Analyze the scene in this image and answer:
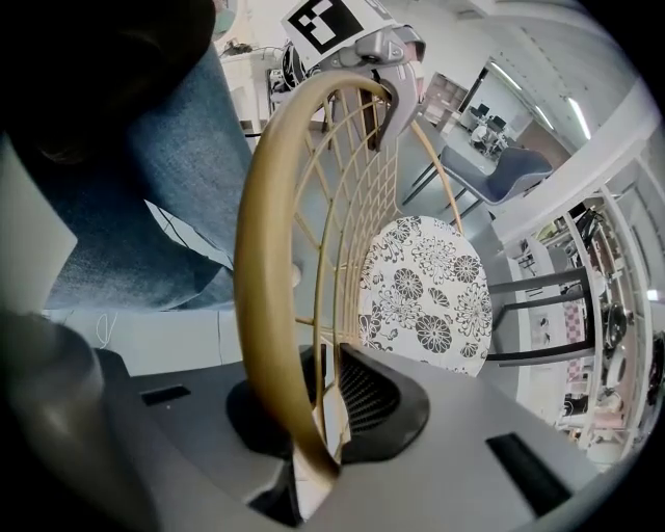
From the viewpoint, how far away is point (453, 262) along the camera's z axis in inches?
14.00

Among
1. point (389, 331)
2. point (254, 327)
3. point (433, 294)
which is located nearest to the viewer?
point (254, 327)

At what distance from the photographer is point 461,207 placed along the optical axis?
3.728 feet

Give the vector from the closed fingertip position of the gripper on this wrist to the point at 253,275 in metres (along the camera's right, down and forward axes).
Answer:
(-0.020, -0.049, -0.057)

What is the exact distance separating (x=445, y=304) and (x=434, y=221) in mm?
212

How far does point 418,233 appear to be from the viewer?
0.353 meters

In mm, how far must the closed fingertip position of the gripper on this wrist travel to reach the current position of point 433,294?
336

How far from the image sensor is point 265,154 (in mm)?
51

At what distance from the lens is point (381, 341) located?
0.851ft

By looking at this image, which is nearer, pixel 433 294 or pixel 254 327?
pixel 254 327

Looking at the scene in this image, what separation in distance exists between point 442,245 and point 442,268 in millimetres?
59

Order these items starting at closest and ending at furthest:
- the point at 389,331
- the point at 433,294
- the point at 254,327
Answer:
1. the point at 254,327
2. the point at 389,331
3. the point at 433,294

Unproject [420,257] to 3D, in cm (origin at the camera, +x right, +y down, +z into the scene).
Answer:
(21.0, -1.8, 35.2)

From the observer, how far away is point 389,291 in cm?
30.4

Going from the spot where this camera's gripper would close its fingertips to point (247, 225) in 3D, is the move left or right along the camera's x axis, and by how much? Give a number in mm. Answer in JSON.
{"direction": "left", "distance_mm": 23}

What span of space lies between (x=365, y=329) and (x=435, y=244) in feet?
0.923

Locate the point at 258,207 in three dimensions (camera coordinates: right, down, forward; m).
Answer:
(-0.026, -0.020, 0.050)

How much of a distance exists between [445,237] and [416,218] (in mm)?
98

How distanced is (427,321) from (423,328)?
2.1cm

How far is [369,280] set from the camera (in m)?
0.283

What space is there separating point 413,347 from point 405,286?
12.8cm

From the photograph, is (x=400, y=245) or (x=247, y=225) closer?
(x=247, y=225)

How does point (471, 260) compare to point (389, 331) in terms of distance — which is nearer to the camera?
point (389, 331)

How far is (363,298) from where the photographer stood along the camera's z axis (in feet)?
0.888

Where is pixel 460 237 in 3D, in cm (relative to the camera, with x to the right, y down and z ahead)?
(34.8, -7.4, 35.8)

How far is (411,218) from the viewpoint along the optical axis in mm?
352

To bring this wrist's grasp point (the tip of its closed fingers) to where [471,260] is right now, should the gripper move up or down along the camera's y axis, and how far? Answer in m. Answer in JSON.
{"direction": "up", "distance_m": 0.065}
